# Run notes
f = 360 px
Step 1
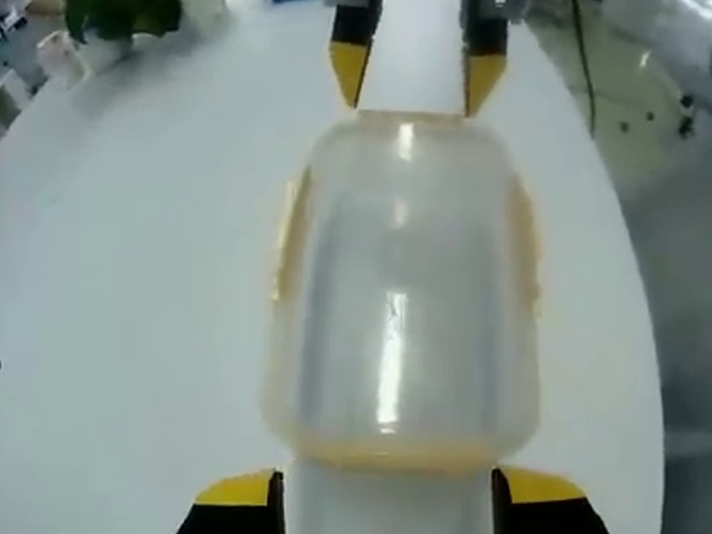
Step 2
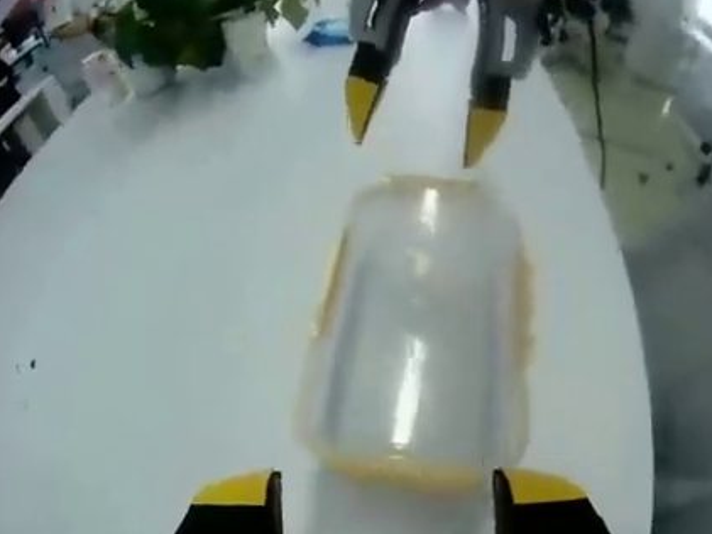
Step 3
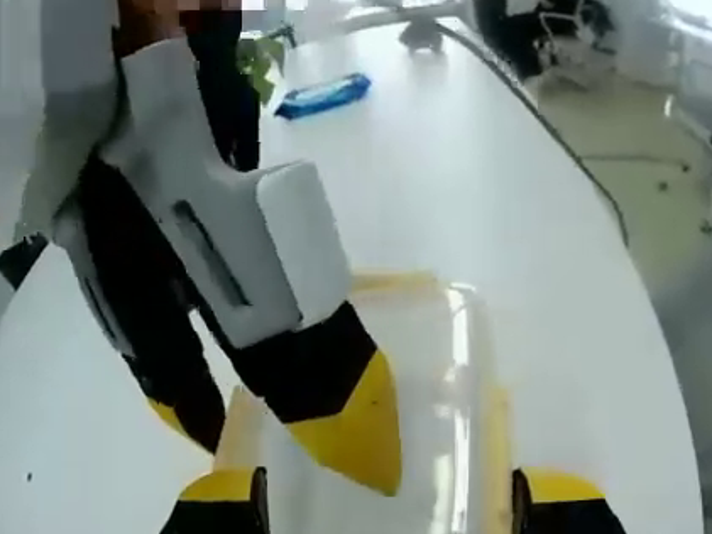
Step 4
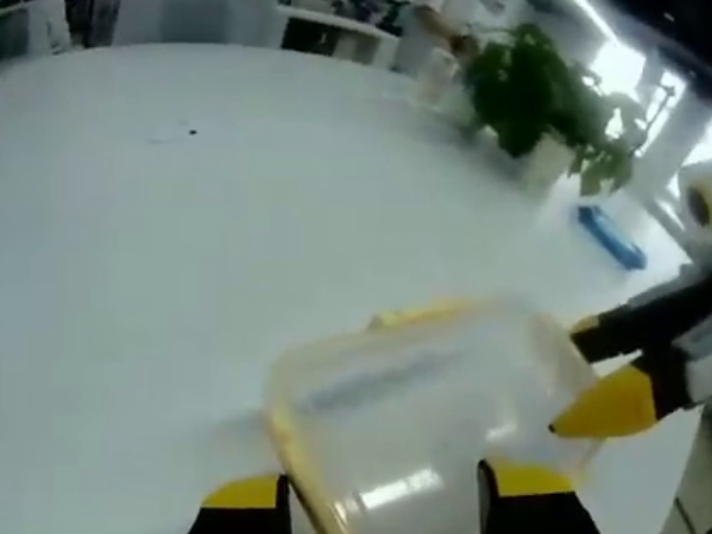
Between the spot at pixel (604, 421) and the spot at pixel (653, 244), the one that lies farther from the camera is the spot at pixel (653, 244).
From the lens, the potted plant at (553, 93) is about 18.8 inches away.
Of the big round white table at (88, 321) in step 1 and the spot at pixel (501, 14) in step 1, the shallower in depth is the spot at pixel (501, 14) in step 1.
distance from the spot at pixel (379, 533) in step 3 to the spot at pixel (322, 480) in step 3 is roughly 1.8 inches
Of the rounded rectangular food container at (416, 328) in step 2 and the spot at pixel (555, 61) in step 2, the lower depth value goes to the rounded rectangular food container at (416, 328) in step 2.
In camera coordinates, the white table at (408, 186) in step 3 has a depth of 14.1 inches.
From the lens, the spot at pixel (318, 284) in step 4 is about 10.4 inches away.
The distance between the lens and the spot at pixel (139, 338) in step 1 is 8.7 inches.
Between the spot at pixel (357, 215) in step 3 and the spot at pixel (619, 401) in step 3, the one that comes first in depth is the spot at pixel (619, 401) in step 3.
